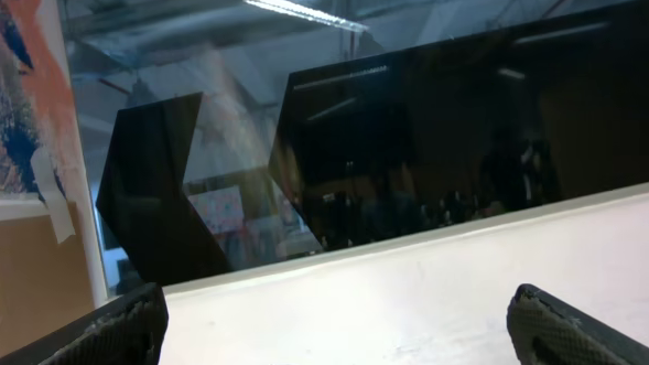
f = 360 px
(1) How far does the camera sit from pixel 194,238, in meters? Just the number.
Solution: 0.822
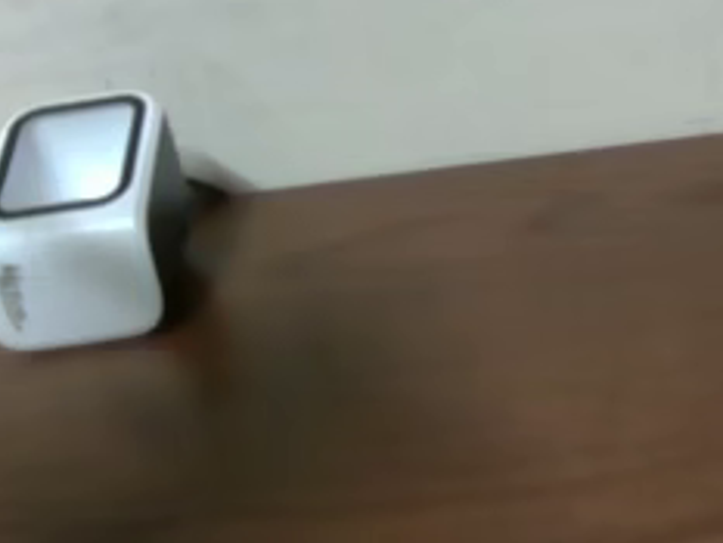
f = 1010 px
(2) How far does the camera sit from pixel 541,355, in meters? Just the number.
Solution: 0.430
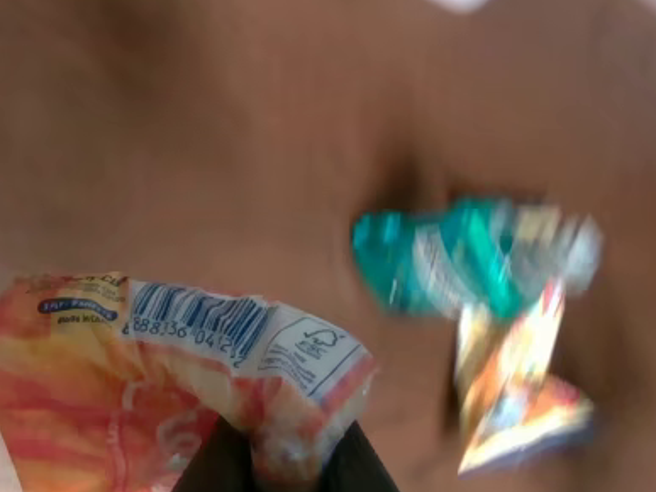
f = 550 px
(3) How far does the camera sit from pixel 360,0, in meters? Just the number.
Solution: 0.441
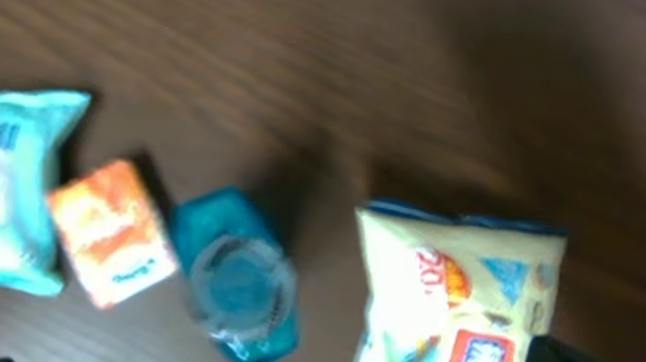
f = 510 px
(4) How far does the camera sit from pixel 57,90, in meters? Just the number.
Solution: 0.309
